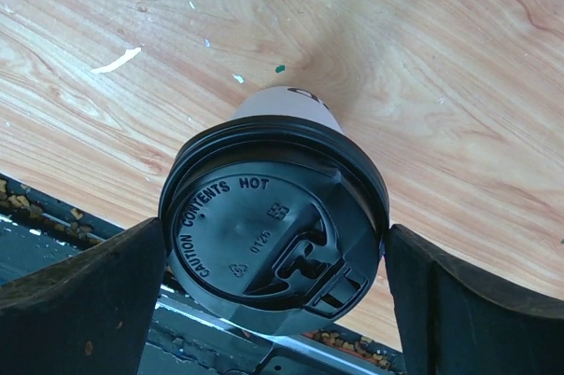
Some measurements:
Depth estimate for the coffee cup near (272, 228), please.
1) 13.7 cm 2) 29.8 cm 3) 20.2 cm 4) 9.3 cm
1) 13.7 cm
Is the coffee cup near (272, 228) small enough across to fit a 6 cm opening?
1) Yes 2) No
2) No
